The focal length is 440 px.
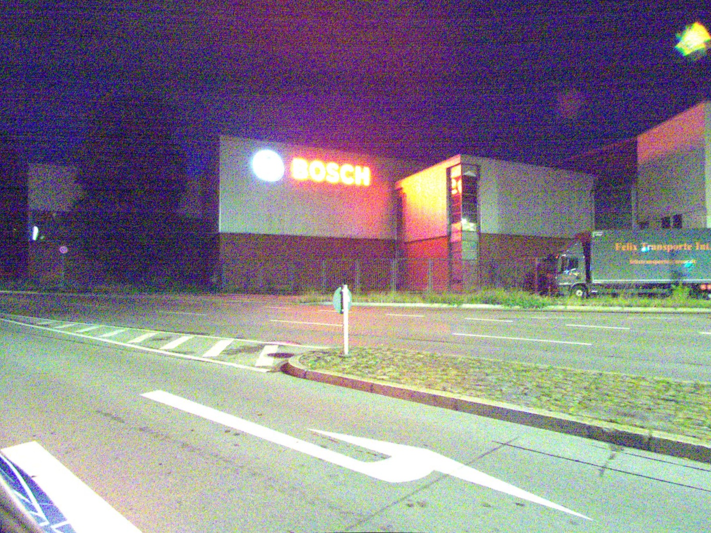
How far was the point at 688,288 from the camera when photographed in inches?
741

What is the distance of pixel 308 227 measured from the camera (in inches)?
1444

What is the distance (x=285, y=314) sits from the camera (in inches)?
634

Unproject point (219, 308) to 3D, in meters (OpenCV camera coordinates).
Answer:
(-5.59, 1.71, 18.60)

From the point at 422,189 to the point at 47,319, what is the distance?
87.5 feet

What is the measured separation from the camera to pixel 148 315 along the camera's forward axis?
626 inches

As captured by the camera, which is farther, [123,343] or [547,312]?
[547,312]

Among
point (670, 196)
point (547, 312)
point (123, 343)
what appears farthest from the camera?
point (670, 196)

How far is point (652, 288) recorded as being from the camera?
75.5ft

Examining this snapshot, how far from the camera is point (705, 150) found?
25596 mm

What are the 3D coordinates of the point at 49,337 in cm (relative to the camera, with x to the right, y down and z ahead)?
(-712, 161, 1072)

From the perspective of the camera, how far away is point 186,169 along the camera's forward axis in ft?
135

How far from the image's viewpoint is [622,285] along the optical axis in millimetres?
19708

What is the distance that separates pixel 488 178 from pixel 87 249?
3505cm

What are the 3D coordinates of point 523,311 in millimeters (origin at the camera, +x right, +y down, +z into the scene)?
(6431, 1674, 16690)

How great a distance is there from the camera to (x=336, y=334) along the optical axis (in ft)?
33.8

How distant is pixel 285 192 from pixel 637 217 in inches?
1067

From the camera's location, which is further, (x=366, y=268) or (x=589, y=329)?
(x=366, y=268)

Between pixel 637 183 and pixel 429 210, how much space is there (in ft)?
50.9

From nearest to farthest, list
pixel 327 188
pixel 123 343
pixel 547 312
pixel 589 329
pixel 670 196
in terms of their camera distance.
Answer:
1. pixel 123 343
2. pixel 589 329
3. pixel 547 312
4. pixel 670 196
5. pixel 327 188

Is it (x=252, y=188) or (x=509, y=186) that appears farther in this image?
(x=252, y=188)

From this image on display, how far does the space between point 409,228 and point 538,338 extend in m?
28.1

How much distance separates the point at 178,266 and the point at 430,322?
40751 mm
